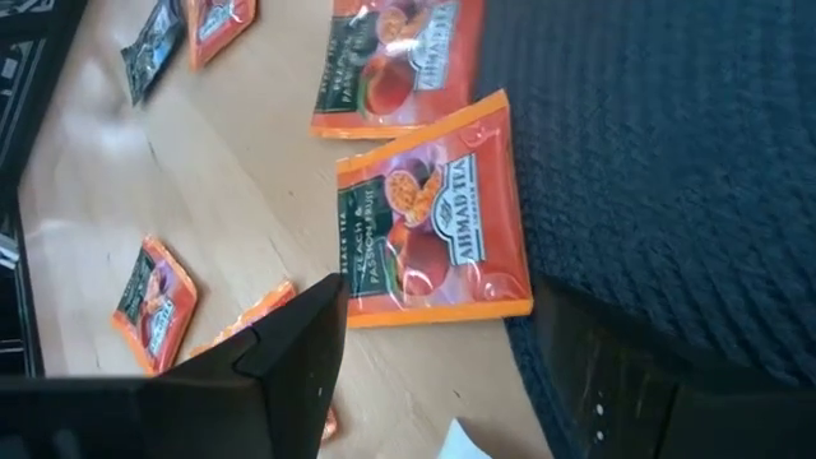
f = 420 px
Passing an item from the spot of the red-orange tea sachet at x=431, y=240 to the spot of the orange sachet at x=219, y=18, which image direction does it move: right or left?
left

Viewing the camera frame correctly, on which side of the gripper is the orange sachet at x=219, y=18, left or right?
left

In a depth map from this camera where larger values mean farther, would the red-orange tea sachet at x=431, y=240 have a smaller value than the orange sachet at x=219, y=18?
yes

